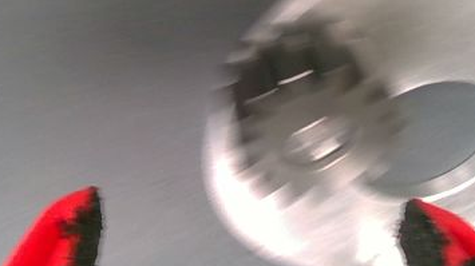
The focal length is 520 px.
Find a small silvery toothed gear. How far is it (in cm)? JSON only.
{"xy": [319, 120], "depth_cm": 12.3}
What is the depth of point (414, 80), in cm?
14.6
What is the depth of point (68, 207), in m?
0.09
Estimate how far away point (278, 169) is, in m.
0.13
